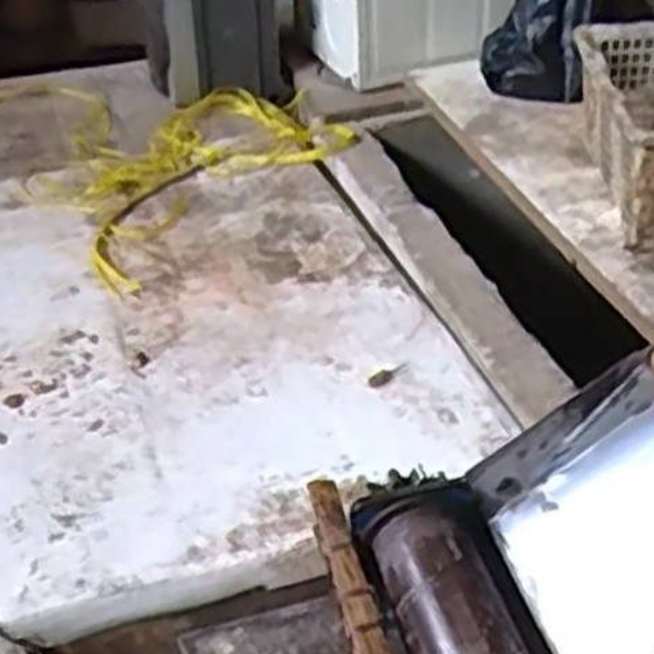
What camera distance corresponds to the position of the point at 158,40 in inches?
67.79

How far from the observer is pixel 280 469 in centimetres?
100.0

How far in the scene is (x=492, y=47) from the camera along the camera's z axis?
5.230ft

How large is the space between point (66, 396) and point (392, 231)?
50.9 cm

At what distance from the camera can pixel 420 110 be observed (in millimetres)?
1657

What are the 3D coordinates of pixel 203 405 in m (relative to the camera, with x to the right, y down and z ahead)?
(-0.133, 0.084, 1.082)

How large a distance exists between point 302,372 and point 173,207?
43.5cm

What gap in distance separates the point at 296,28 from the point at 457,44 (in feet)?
1.13

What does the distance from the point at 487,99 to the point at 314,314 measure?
58.2cm

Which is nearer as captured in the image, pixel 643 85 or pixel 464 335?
pixel 464 335

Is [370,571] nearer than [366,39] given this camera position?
Yes

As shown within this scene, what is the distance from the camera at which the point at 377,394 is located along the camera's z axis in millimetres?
1089

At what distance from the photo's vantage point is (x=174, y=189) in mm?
1480

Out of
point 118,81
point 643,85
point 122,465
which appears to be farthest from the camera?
point 118,81

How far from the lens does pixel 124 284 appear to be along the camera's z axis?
4.239ft

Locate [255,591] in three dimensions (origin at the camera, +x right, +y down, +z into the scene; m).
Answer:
(-0.064, 0.237, 0.905)

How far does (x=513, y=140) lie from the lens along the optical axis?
4.918 ft

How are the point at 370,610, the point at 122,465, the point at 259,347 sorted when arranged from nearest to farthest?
the point at 370,610
the point at 122,465
the point at 259,347

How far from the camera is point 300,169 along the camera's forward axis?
60.48 inches

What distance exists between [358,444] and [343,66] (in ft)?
2.86

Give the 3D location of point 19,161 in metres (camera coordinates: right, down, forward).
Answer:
(-0.491, -0.265, 1.600)

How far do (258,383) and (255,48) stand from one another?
0.85 meters

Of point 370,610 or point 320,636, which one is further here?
point 320,636
